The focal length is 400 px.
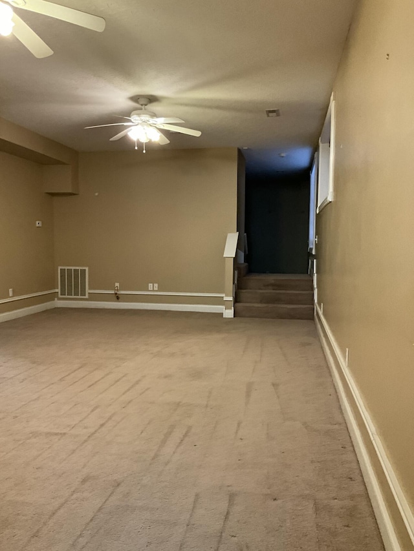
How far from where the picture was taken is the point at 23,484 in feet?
6.32

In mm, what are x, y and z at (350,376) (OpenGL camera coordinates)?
(940, -662, -2629)

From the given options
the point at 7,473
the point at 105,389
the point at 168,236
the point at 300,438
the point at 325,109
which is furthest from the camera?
the point at 168,236

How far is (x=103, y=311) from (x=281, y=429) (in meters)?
4.79

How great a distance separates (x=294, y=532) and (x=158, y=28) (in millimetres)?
3314

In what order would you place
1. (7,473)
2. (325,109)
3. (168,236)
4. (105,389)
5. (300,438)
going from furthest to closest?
(168,236), (325,109), (105,389), (300,438), (7,473)

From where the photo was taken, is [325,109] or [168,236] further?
[168,236]

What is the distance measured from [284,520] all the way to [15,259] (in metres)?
5.69

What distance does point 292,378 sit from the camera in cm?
341

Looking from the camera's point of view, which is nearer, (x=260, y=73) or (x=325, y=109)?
(x=260, y=73)

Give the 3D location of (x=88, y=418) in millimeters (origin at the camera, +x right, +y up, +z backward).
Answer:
(-774, -938, -2629)

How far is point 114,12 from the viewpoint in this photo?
2.83m

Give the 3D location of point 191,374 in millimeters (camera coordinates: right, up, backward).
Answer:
(-133, -870, -3502)

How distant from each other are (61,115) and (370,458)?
4973mm

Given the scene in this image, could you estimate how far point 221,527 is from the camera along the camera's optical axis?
163 cm

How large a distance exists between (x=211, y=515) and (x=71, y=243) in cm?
621

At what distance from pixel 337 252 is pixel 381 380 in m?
1.87

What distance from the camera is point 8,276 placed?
599 cm

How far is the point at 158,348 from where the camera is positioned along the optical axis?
4.38m

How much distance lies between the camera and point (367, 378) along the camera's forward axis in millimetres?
2127

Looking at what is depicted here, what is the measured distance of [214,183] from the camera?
6.68 meters

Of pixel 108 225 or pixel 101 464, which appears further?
pixel 108 225

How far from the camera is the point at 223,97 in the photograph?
4383 mm
